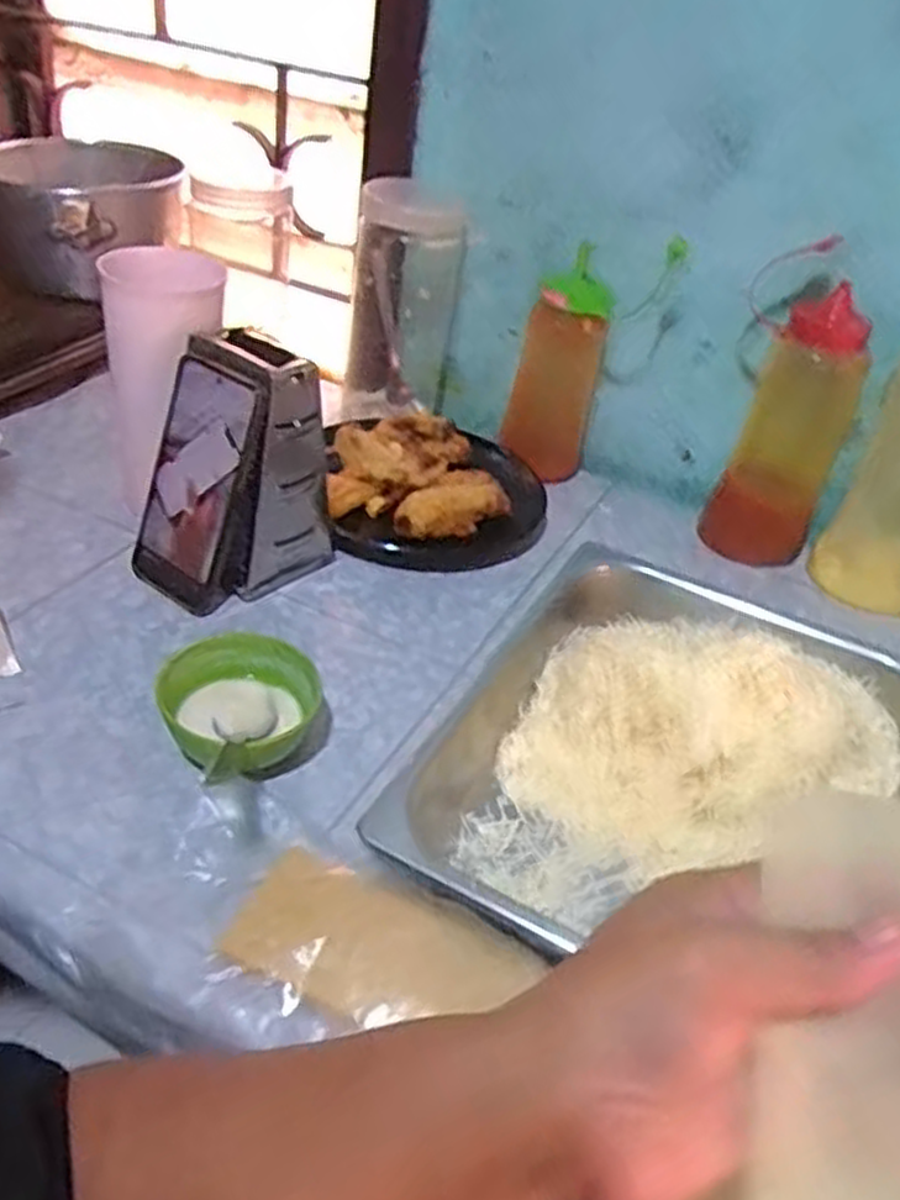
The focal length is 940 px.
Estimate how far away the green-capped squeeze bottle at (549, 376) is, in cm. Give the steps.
Edges: (590, 242), (537, 477)
Physical span ≈ 21.4 cm
Apparent span = sqrt((590 - 537)^2 + (477 - 242)^2) = 241 px
Depth = focal length * physical span / apparent span = 940 * 21.4 / 241 = 83.5 cm
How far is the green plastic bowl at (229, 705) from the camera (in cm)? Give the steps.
Edges: (155, 704), (326, 704)
Physical span ≈ 10.2 cm
Apparent span = 326 - 155 = 171 px
Depth = focal length * physical span / apparent span = 940 * 10.2 / 171 = 56.1 cm
